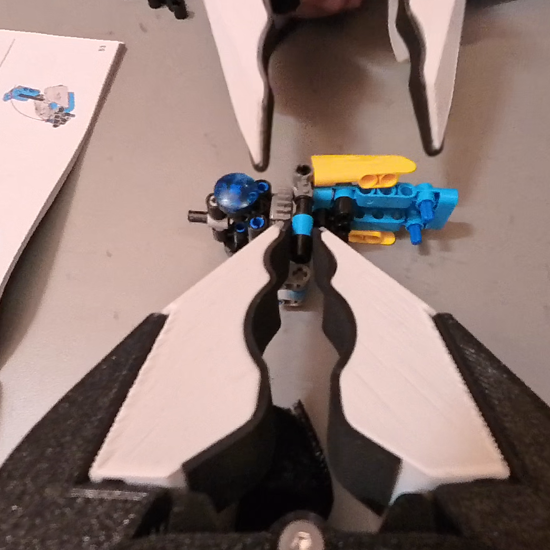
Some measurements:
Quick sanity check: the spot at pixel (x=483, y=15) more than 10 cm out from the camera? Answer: Yes
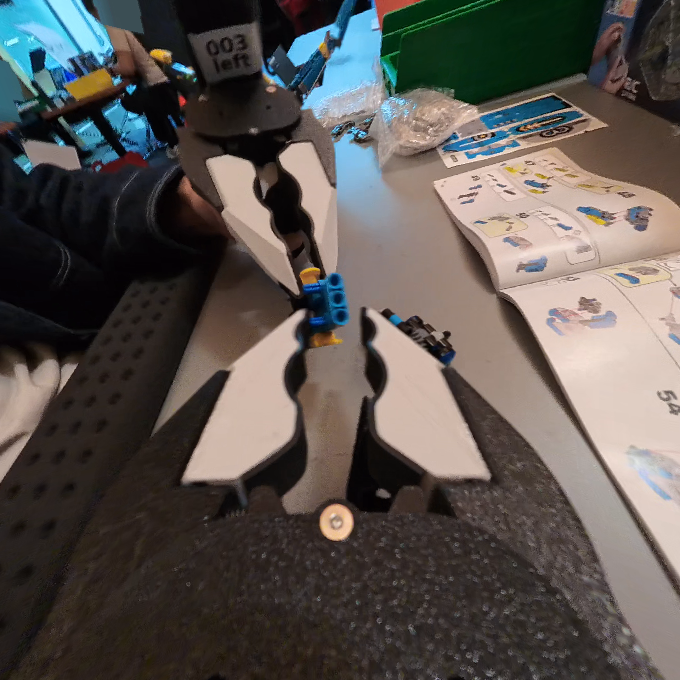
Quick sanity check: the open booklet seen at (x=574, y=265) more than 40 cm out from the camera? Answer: No
